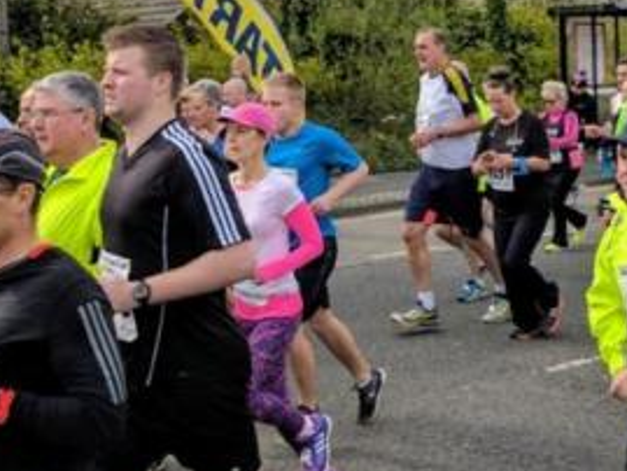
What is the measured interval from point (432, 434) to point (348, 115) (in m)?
17.4

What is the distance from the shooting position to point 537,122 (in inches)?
363

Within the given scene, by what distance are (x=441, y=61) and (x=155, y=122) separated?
571 centimetres

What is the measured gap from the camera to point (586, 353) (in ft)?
27.4

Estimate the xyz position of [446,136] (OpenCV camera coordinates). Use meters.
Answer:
(0.93, -0.69, 9.06)

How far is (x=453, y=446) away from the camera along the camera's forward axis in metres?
6.41

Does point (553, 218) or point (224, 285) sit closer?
point (224, 285)

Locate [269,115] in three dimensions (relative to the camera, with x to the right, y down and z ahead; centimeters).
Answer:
(-19, -53, 580)

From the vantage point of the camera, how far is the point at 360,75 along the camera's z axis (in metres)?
23.9

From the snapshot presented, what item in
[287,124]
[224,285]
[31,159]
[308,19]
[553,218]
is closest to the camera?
[31,159]

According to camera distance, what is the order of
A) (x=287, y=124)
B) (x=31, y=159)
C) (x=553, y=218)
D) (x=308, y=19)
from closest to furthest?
(x=31, y=159) < (x=287, y=124) < (x=553, y=218) < (x=308, y=19)

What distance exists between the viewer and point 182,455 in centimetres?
386

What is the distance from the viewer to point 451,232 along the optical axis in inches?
378

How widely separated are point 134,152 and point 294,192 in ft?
5.46

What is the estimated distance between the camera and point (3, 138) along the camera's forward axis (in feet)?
9.51

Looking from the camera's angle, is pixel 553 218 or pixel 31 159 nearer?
pixel 31 159

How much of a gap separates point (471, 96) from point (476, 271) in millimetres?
1770

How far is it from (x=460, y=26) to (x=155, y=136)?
23.0m

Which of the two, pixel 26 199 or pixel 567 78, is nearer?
pixel 26 199

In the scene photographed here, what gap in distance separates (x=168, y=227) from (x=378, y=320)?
5.93 m

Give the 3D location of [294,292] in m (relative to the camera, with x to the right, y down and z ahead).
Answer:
(-0.08, 0.24, 5.63)

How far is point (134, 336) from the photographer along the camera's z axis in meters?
3.80

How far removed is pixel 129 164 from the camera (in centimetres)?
384
